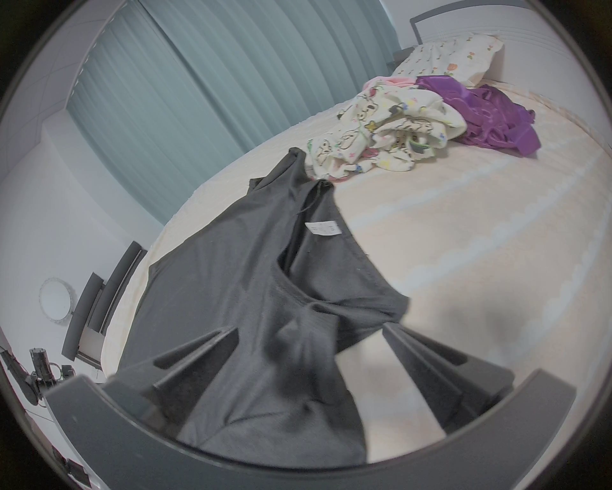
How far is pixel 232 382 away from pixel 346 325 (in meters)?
0.11

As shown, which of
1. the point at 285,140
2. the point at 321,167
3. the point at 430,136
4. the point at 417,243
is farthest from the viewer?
the point at 285,140

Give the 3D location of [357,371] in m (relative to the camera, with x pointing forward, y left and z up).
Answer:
(0.087, -0.033, -0.081)

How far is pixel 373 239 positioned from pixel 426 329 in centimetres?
8.6

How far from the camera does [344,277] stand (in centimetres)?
13.3

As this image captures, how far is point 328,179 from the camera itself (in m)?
0.23

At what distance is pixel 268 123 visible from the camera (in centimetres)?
119.7

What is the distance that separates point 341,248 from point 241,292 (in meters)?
0.12

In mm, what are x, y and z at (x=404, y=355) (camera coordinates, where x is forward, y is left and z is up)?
(66, -50, -55)

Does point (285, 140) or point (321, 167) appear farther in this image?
point (285, 140)

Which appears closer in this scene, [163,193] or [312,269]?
[312,269]

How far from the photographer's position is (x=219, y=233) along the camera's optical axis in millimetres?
308

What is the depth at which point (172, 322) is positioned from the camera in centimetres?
20.3

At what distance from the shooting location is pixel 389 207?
159 mm

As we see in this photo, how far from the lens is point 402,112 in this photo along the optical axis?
0.15 metres

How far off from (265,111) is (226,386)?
1.62 metres

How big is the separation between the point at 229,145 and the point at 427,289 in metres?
1.74

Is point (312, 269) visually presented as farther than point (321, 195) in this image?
No

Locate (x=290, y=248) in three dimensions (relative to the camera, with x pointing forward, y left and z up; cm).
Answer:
(16.6, 1.5, -0.3)

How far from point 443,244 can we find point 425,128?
14.7 centimetres

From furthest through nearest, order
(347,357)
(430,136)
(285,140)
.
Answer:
(285,140) → (430,136) → (347,357)

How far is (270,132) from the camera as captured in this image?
125.7cm

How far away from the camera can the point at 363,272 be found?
13.0cm
